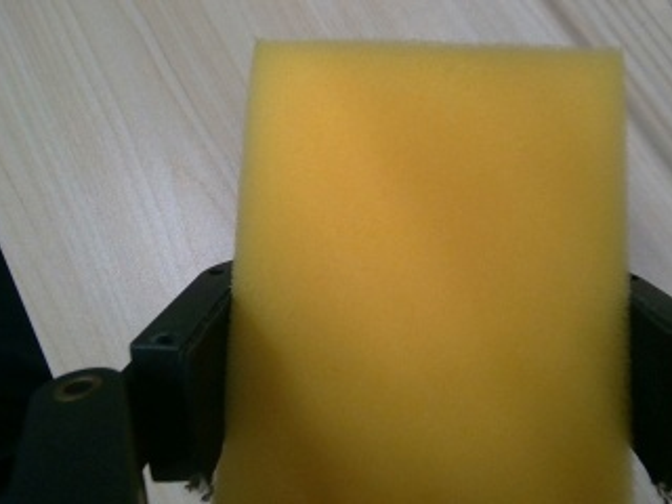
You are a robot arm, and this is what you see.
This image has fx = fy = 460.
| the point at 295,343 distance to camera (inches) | 3 |
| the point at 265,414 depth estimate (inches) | 3 |
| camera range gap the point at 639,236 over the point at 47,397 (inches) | 3 |
